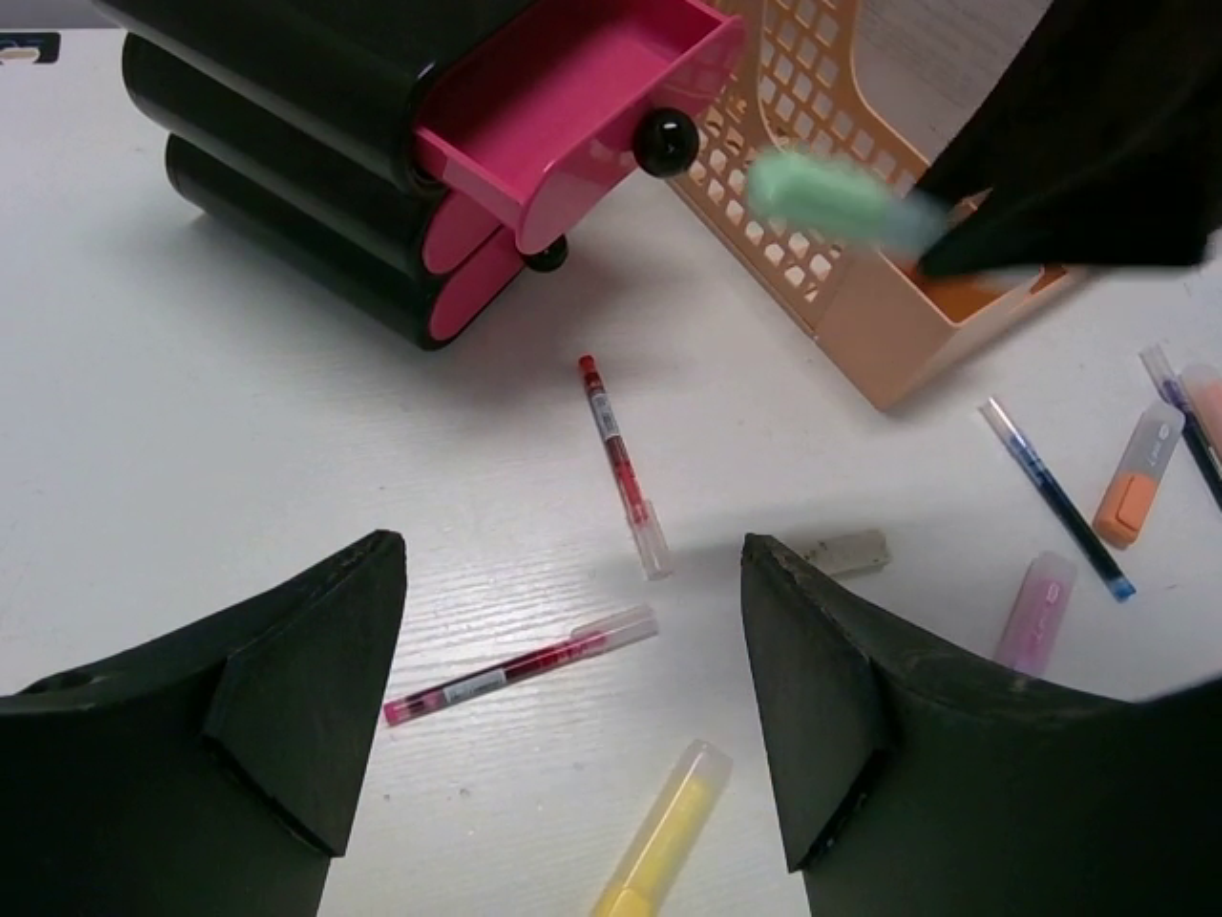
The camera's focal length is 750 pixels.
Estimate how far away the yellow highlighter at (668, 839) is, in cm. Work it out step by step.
Real size ≈ 2.3 cm
Endpoints: (643, 825), (688, 851)
Apparent size = sqrt((688 - 643)^2 + (851 - 825)^2) = 52 px
Distance = focal length * real size / apparent size = 750 * 2.3 / 52 = 33.2 cm
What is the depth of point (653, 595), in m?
0.40
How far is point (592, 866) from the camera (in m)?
0.34
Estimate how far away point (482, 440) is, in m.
0.43
